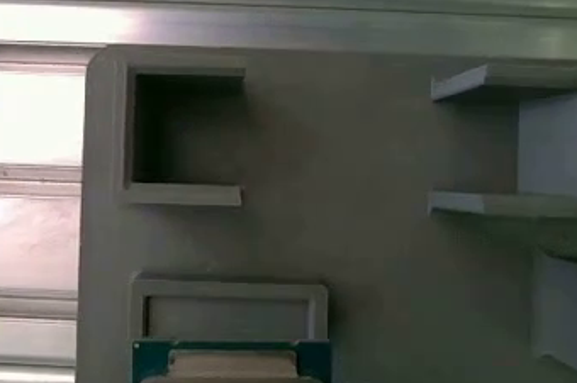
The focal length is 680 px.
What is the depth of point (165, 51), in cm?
21.4
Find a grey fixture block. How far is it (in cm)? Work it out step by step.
Pixel: (560, 102)
Edges: (520, 65), (520, 216)
Apparent size = 216 − 65 = 151 px
Actual size ≈ 3.9 cm
Depth = focal length × actual size / apparent size = 680 × 3.9 / 151 = 17.6 cm
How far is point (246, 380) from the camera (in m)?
0.15
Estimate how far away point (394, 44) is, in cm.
21.7
